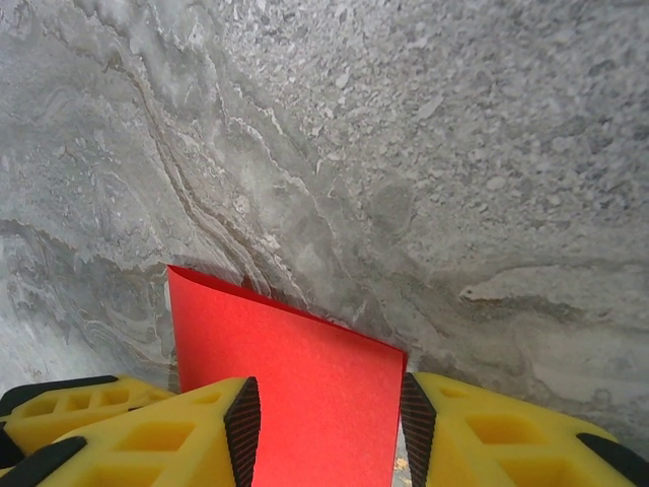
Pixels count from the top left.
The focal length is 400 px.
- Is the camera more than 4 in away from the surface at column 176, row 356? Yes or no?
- Yes.
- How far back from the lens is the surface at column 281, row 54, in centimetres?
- 10.2 cm.
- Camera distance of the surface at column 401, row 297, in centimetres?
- 9.4 cm.
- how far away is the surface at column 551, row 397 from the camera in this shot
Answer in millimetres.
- 78 mm.
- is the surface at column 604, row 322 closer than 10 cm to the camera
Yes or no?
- Yes.
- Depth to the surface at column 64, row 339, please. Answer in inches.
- 9.3 in.
